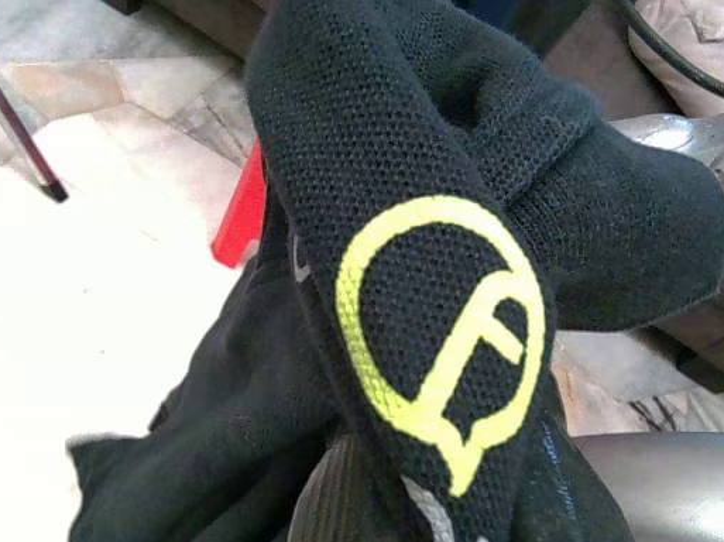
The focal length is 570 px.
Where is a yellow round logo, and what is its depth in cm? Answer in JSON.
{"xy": [419, 417], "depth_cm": 5.7}
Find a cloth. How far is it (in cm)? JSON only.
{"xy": [704, 28], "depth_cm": 87.4}
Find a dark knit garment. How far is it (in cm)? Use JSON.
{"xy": [460, 211], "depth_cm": 6.0}
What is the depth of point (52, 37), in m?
1.098
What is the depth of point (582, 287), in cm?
8.7
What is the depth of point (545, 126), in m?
0.078
